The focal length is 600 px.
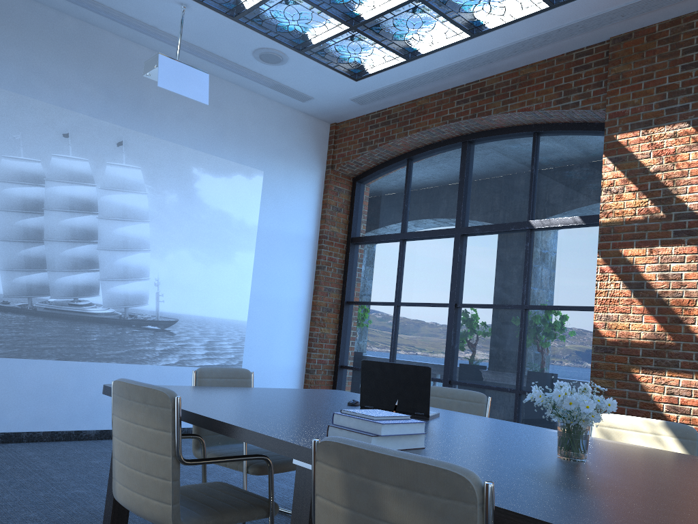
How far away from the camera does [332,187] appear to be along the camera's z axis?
7827mm

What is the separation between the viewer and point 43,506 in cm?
371

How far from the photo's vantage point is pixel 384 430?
208cm

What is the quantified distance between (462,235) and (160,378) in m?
3.59

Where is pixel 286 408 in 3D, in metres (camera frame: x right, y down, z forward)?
(-0.32, 0.63, 3.10)

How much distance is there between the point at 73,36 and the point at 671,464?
6007 millimetres

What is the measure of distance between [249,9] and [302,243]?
3.00m

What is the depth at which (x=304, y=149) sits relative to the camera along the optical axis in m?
7.65

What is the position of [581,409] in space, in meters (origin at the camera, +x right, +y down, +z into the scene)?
(0.84, 0.45, 2.18)

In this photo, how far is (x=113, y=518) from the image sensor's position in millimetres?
3283

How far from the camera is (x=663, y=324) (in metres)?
4.59

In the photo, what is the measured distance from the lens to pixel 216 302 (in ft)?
22.3

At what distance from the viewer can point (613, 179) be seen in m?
5.03

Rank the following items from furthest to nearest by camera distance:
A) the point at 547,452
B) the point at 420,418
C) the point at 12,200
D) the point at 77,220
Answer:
the point at 77,220
the point at 12,200
the point at 420,418
the point at 547,452

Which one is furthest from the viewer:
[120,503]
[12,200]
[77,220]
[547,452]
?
[77,220]

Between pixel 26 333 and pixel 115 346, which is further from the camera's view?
pixel 115 346

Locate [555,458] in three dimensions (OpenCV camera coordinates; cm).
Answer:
(79, 66, 232)

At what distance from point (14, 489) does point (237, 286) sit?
3395 millimetres

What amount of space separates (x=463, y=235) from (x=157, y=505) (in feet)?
16.1

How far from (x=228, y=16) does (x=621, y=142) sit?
3622 millimetres

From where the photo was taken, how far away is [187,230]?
21.5 ft

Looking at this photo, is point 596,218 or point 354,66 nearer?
point 596,218

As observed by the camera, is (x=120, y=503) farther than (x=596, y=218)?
No
